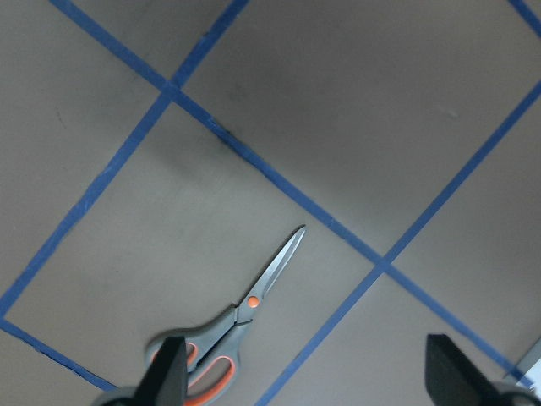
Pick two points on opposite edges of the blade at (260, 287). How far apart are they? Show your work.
True size ~ 10.4 cm
Edge pixels: (238, 322), (301, 226)
Size in pixels = sqrt((301 - 238)**2 + (322 - 226)**2) = 115 px
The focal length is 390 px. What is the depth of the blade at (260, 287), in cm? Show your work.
Depth = focal length * true size / size in pixels = 390 * 10.4 / 115 = 35.3 cm
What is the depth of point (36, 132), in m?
0.301
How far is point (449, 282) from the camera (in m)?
0.373
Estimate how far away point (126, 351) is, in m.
0.347
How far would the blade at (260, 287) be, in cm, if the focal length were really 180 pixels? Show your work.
Depth = focal length * true size / size in pixels = 180 * 10.4 / 115 = 16.3 cm
